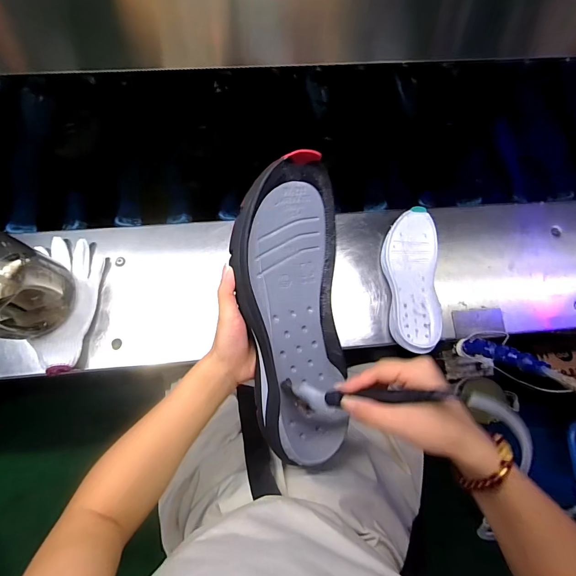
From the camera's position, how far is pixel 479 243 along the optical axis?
619 millimetres

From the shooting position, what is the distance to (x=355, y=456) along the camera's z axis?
17.52 inches

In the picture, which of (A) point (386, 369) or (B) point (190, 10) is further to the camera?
(B) point (190, 10)

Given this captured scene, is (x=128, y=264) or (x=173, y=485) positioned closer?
(x=173, y=485)

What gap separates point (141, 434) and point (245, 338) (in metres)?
0.136

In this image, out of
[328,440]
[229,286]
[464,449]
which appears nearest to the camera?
[464,449]

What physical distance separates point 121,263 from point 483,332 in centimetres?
61.4

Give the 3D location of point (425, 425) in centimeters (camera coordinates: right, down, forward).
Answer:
(11.2, 11.1, 28.3)

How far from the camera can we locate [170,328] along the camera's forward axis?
1.951ft

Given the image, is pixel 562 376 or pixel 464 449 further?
pixel 562 376

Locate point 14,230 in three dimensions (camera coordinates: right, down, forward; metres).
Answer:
(-0.491, -0.103, 0.628)

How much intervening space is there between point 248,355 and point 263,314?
0.159ft

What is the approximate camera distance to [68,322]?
54.2 cm

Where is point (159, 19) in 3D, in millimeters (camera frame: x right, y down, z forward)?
(-214, -447, 583)

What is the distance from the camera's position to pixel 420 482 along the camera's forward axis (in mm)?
521

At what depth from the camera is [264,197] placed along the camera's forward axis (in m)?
0.349

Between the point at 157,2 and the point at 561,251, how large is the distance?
0.796 meters

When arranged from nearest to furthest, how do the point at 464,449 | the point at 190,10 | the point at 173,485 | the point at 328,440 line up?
the point at 464,449, the point at 328,440, the point at 173,485, the point at 190,10

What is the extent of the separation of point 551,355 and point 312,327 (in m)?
0.604

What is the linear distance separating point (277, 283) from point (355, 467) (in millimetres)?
256

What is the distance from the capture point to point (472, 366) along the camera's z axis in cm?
62.3

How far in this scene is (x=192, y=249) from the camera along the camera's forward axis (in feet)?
1.924

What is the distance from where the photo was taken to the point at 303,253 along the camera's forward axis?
39.0 centimetres
